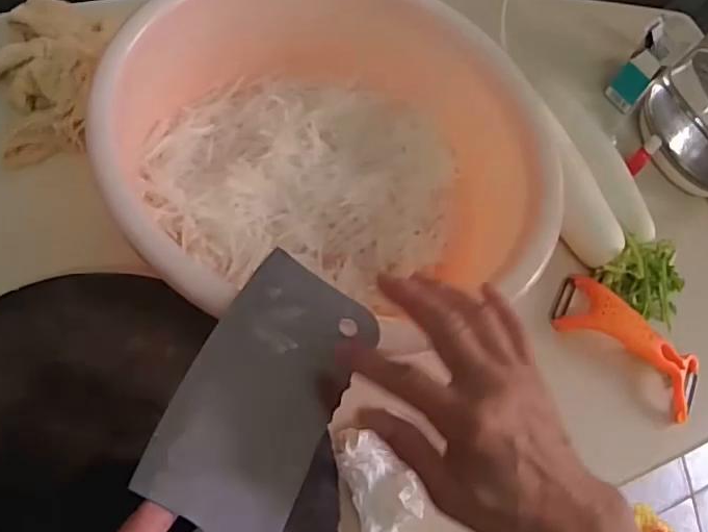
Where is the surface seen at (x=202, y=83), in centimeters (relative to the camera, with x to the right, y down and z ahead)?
(-13.3, -16.4, 54.5)

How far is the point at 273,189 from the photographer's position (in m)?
0.506

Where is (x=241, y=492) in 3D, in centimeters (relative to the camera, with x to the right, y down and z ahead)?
(-5.2, 11.1, 29.6)

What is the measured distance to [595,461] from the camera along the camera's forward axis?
0.520 meters

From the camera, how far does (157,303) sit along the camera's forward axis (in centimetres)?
43.5

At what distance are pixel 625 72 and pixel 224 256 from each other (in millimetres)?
554

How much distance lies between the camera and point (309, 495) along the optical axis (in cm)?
39.3

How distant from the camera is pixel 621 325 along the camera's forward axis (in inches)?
21.59

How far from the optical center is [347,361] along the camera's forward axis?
36.2 centimetres

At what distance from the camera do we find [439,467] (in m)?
0.304

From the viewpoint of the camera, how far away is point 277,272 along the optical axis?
381 millimetres

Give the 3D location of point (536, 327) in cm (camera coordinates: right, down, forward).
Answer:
(16.4, 5.4, 55.8)

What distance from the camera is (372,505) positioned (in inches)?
17.11
